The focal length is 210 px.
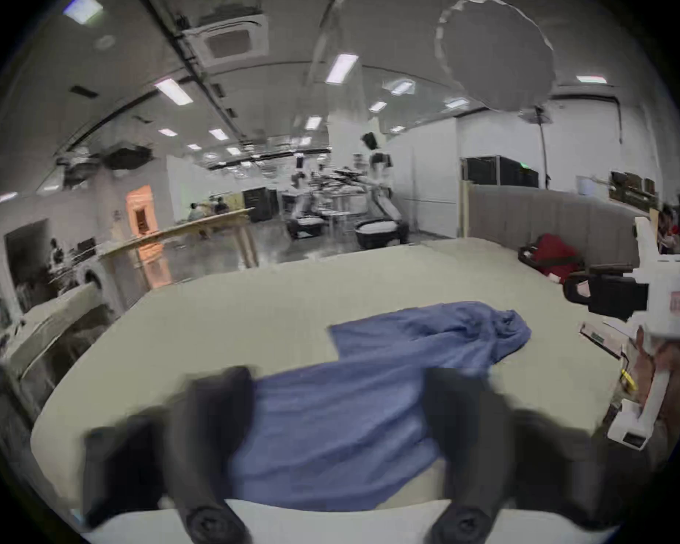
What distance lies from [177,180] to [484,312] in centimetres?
781.1

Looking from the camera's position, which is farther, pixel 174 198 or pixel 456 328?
pixel 174 198

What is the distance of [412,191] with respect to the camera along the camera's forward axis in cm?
329.5

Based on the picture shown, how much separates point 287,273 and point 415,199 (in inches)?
121.57

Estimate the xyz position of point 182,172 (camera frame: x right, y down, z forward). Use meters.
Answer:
(-5.273, -3.380, 5.182)

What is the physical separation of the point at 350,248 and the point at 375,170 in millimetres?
1107

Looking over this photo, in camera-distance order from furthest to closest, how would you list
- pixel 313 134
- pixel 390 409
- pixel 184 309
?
pixel 313 134 → pixel 184 309 → pixel 390 409

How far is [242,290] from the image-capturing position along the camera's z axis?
761mm

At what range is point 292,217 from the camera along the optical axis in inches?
144.23

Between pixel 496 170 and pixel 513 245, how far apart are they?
3384 mm

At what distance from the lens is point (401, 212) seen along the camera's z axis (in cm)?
375.8

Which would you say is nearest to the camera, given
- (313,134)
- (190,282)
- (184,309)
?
(184,309)

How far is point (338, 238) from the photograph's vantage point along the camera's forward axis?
11.836 ft

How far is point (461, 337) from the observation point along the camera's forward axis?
0.377 m

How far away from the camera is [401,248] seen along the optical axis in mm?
1086

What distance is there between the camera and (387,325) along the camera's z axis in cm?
47.2

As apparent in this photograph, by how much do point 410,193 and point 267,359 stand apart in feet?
11.897

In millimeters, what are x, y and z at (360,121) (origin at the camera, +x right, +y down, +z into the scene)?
(599, -4310, 4961)

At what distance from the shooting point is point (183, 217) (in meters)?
5.370

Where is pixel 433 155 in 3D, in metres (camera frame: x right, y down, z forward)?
(1.384, -1.720, 2.579)

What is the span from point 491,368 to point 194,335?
2.391ft

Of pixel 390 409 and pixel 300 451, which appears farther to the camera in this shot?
pixel 390 409

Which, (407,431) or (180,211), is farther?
(180,211)
